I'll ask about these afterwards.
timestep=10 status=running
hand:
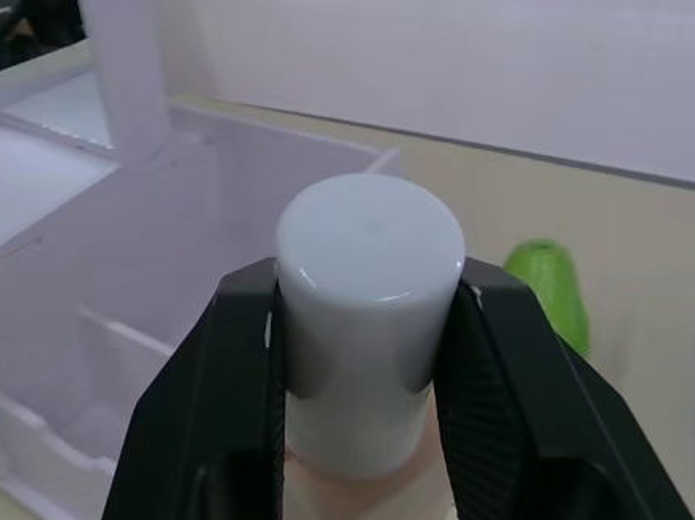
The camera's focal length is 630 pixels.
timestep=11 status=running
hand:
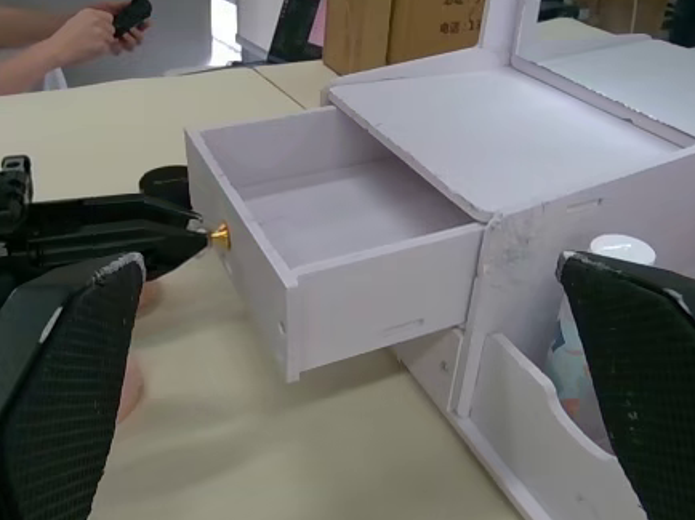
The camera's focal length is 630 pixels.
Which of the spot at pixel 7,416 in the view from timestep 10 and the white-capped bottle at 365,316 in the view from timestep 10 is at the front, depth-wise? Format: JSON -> {"value": "white-capped bottle at 365,316 in the view from timestep 10"}
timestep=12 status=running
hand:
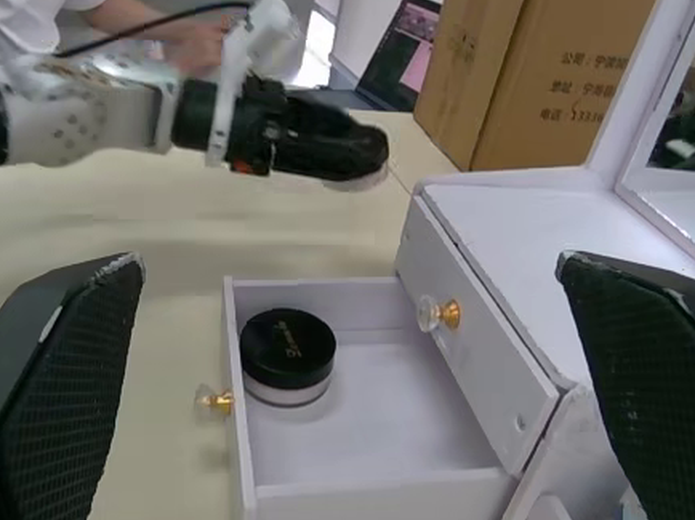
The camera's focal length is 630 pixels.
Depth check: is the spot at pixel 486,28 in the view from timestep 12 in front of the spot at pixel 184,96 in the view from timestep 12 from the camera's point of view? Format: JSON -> {"value": false}
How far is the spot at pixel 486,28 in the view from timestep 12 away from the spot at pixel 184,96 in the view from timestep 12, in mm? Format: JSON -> {"value_mm": 369}
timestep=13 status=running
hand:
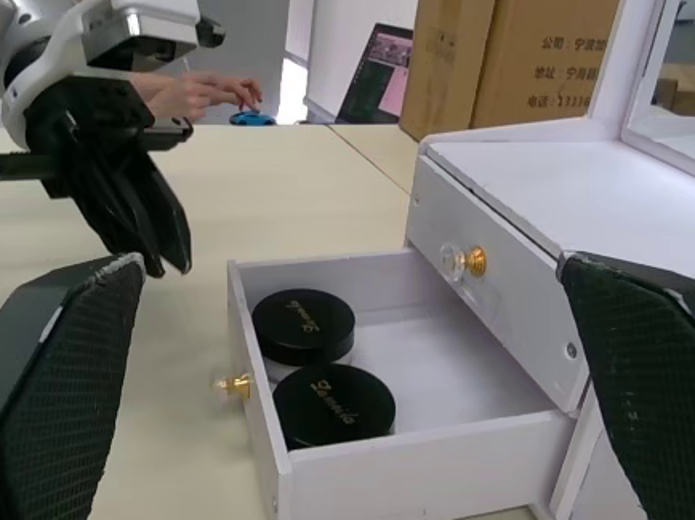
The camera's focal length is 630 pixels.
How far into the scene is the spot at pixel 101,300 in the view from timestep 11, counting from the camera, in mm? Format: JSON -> {"value_mm": 82}
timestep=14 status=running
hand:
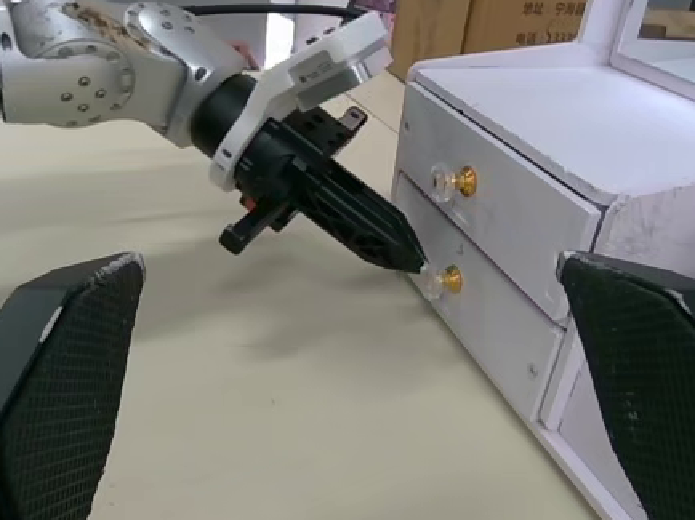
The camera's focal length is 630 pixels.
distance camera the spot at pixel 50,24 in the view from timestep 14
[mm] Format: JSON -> {"value_mm": 269}
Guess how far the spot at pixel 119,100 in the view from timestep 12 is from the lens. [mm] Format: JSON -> {"value_mm": 359}
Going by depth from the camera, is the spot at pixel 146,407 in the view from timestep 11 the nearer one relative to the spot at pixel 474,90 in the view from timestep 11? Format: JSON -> {"value": true}
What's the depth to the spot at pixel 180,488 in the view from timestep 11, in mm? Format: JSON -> {"value_mm": 272}
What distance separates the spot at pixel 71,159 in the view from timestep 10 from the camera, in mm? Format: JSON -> {"value_mm": 325}
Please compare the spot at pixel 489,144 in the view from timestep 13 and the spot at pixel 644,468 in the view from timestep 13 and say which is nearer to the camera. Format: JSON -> {"value": "spot at pixel 644,468 in the view from timestep 13"}
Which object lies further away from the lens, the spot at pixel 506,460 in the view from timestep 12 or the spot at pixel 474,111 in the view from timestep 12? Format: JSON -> {"value": "spot at pixel 474,111 in the view from timestep 12"}
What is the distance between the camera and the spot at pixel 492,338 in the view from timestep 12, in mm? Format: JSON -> {"value_mm": 282}
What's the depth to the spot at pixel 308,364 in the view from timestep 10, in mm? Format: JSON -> {"value_mm": 86}
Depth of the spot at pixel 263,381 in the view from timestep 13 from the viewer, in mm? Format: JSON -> {"value_mm": 255}
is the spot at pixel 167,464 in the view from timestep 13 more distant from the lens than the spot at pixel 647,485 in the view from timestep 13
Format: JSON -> {"value": true}
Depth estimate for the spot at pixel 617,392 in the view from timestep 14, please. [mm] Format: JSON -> {"value_mm": 92}
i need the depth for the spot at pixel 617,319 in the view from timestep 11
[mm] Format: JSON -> {"value_mm": 91}
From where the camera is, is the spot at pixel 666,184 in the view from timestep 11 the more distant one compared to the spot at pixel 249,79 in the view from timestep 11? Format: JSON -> {"value": false}
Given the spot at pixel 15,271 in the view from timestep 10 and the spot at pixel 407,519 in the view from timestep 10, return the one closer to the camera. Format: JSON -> {"value": "spot at pixel 407,519 in the view from timestep 10"}
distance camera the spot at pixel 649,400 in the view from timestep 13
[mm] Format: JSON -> {"value_mm": 83}
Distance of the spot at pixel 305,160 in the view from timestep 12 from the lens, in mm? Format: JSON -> {"value_mm": 402}
